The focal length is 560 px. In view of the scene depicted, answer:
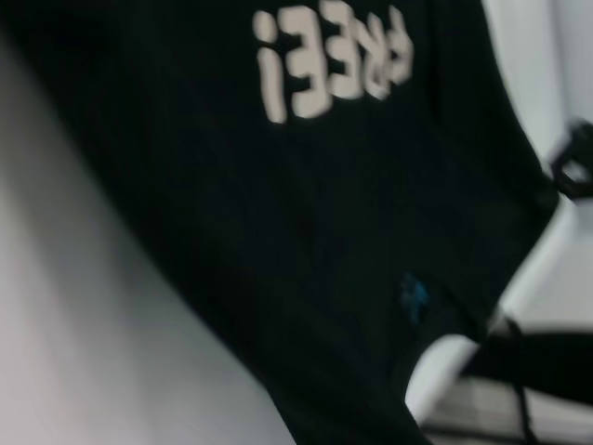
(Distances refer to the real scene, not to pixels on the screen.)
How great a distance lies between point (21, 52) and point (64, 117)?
0.88 inches

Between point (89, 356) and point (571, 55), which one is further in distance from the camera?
point (571, 55)

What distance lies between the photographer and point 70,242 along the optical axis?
0.600ft

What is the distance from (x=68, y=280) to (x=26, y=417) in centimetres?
4.2

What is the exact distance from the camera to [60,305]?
0.586 feet

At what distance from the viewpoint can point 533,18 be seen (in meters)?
0.698

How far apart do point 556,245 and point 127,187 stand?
64.8cm

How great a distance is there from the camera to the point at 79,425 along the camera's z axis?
180 millimetres

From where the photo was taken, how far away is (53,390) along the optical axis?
0.174 meters

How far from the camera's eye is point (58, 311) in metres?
0.178

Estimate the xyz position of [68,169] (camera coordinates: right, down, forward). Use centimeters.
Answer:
(-7.4, -1.7, 18.4)

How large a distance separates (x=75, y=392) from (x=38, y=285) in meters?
0.036

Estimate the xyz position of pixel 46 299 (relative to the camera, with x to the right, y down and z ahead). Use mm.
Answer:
(-77, 24, 175)

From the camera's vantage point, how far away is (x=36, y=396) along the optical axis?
6.69 inches

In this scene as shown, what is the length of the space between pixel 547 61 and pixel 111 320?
0.715 m

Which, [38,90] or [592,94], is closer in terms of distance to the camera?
[38,90]

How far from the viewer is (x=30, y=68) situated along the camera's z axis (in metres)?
0.175

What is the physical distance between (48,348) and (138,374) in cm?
3.6

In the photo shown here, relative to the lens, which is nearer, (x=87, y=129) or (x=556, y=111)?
(x=87, y=129)

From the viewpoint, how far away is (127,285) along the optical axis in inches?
7.84

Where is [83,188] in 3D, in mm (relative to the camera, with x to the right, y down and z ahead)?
(-71, -11, 188)
